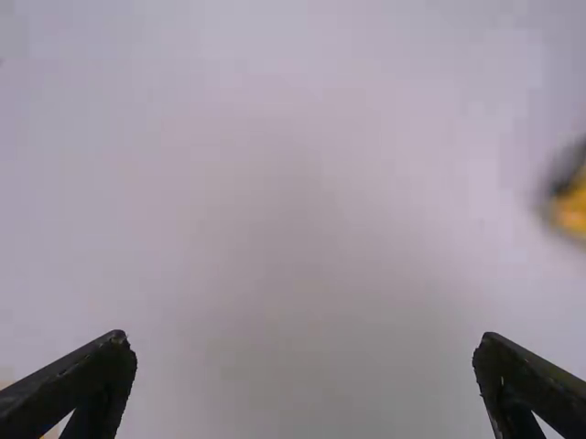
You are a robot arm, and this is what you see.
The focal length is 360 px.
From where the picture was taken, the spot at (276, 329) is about 0.183 metres away.
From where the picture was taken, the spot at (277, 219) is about 0.185 metres away.
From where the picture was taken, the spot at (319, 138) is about 0.180 metres away.
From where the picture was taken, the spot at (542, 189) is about 0.155 metres away.
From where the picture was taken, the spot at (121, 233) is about 0.208 metres away.
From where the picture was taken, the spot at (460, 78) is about 0.164 metres away.
